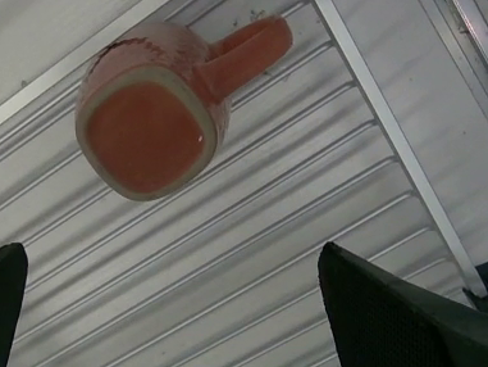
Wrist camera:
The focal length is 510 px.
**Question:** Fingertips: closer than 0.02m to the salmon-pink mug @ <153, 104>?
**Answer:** no

